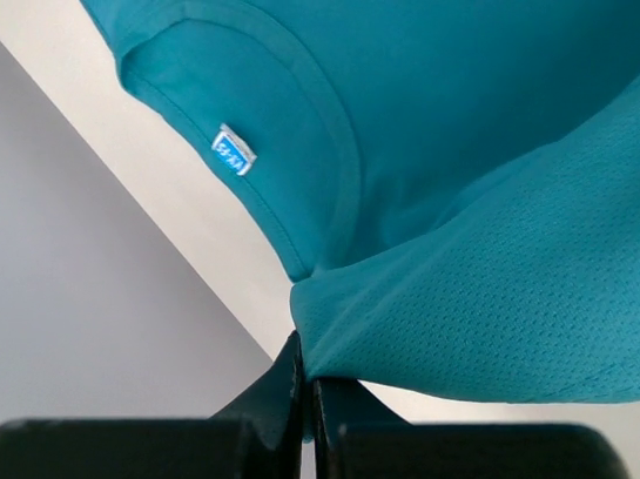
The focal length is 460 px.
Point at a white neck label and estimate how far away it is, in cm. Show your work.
Position in the image: (233, 149)
Endpoints: (216, 135), (250, 167)
Apparent size = √((250 − 216)² + (167 − 135)²) = 47 px
Real size ≈ 2.8 cm
Depth = focal length × real size ÷ apparent size = 460 × 2.8 ÷ 47 = 27.4 cm
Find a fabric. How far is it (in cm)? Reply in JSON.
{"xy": [497, 270], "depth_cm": 10.4}
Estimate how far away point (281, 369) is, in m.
0.109
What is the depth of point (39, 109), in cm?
37.9
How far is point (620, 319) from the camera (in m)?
0.094
